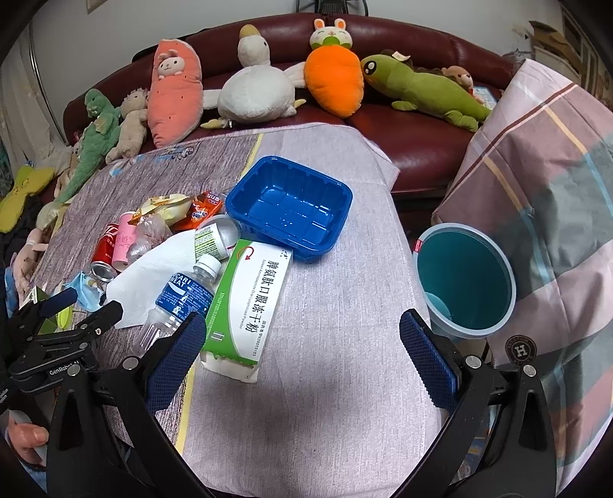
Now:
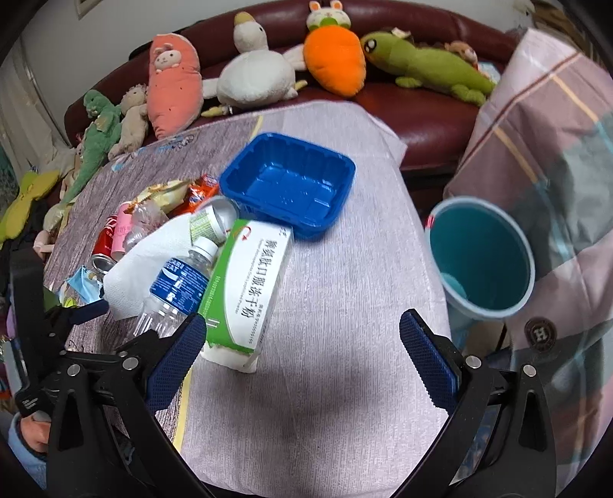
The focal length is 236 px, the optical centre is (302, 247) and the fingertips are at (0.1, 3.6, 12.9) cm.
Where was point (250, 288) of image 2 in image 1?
[253, 305]
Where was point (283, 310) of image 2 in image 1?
[282, 326]
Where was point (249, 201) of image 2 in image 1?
[252, 222]
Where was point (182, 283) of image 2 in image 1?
[189, 297]
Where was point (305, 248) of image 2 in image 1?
[302, 269]
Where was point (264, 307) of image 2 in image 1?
[267, 323]
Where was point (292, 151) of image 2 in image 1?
[293, 175]
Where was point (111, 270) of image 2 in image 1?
[114, 279]
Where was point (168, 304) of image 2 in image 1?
[174, 316]
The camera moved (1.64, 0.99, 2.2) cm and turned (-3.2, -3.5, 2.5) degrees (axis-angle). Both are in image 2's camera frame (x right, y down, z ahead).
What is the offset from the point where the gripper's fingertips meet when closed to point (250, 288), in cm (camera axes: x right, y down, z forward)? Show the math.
In image 1: (253, 305)
Lens distortion: small
With the camera's turn undone = (253, 305) rotated by (3.2, 3.5, -2.5) degrees = (271, 292)
Shift in x = 271 - 250 = 21 px
Pixels from centre = 271 - 302 = -31 px
Depth = (focal length * move right - pixels from centre * move ahead) / shift = (236 * 1.64 - (-31) * 2.2) / 21 = (387.04 - (-68.2)) / 21 = 455.24 / 21 = 21.7 cm
Right of the camera: about -4.9 cm
Down from the camera: about 3.9 cm
From the fingertips = (right, down, depth) - fingertips = (-4.9, 3.9, 21.7) - (0.1, 3.6, 12.9) = (-5.0, 0.3, 8.8) cm
Would closing now pinch that exact spot? no
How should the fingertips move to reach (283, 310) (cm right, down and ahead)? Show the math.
In image 1: (282, 326)
Lens distortion: small
With the camera's turn undone = (282, 326) rotated by (3.2, 3.5, -2.5) degrees = (300, 312)
Shift in x = 300 - 283 = 17 px
Pixels from centre = 300 - 302 = -2 px
Depth = (focal length * move right - pixels from centre * move ahead) / shift = (236 * 1.64 - (-2) * 2.2) / 17 = (387.04 - (-4.4)) / 17 = 391.44 / 17 = 23.0 cm
Right of the camera: about -1.9 cm
Down from the camera: about 6.3 cm
From the fingertips = (right, down, depth) - fingertips = (-1.9, 6.3, 23.0) - (0.1, 3.6, 12.9) = (-2.0, 2.7, 10.1) cm
Would closing now pinch that exact spot? no
